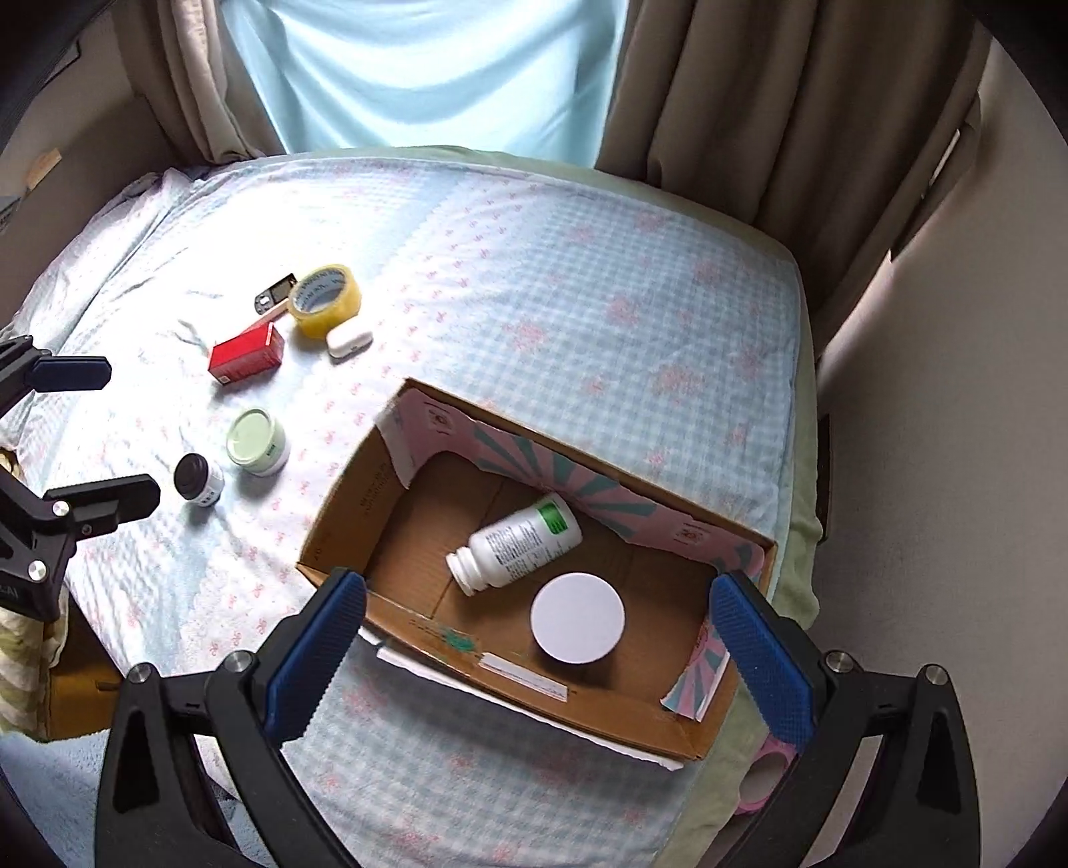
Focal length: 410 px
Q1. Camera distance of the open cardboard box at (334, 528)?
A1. 28.4cm

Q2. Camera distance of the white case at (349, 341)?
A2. 43.2cm

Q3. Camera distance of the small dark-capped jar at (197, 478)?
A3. 33.7cm

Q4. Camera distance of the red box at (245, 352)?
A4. 39.9cm

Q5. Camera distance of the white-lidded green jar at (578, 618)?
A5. 28.3cm

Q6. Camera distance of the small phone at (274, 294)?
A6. 46.5cm

